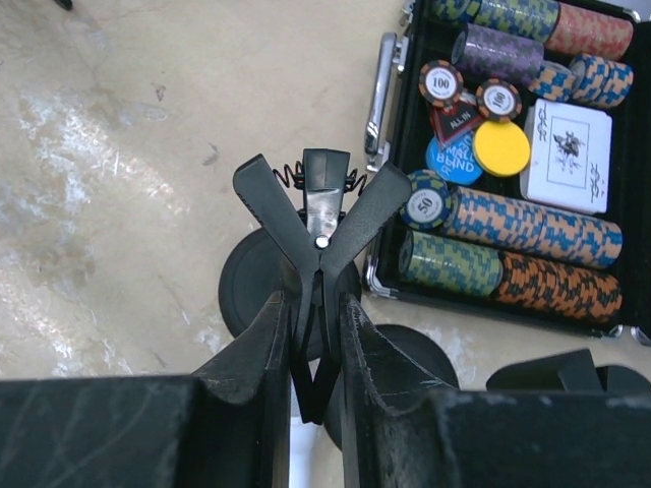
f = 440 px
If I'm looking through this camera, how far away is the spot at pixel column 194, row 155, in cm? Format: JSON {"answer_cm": 36.0}
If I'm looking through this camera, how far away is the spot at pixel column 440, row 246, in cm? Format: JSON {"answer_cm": 32.6}
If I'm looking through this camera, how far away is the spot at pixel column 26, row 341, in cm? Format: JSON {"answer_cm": 31.9}
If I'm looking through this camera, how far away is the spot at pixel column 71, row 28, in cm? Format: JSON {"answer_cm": 36.7}
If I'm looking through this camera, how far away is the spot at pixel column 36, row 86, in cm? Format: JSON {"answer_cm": 35.4}
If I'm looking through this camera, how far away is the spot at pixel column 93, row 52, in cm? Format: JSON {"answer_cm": 36.6}
